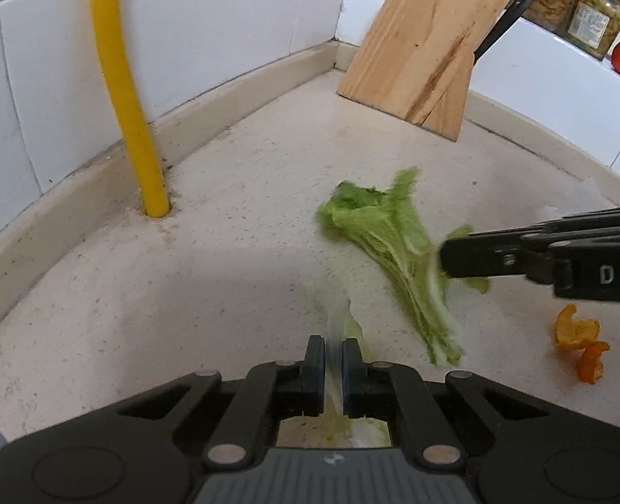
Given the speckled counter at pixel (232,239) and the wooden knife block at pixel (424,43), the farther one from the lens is the wooden knife block.
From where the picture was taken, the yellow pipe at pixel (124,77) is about 182 millimetres away.
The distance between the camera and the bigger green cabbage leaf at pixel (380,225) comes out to 238 millimetres.
